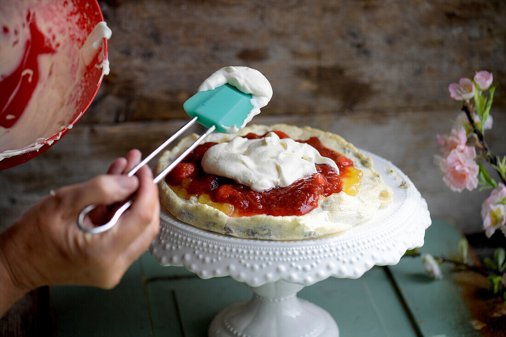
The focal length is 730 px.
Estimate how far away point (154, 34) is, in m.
1.046
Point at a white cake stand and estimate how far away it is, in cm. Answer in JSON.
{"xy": [295, 262], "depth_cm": 68.9}
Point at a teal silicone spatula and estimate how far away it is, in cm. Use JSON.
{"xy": [202, 112], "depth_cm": 72.8}
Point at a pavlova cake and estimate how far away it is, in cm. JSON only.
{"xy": [269, 176], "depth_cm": 74.0}
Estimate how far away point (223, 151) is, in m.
0.774
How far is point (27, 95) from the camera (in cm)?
78.8
